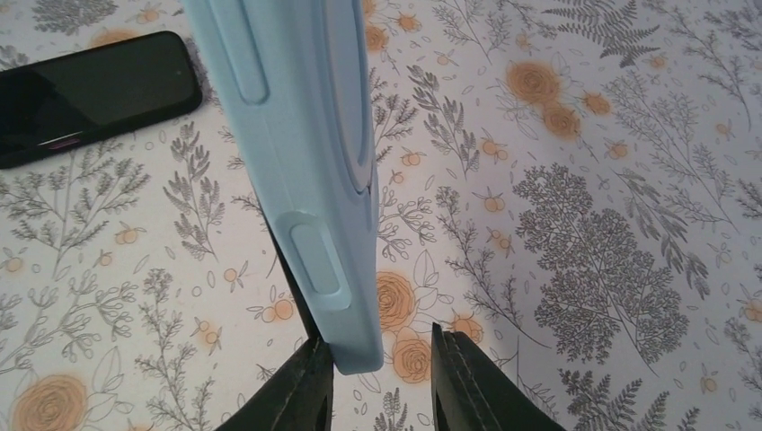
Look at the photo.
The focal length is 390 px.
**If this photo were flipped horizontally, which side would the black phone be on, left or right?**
right

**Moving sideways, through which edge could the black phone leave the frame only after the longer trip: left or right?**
right

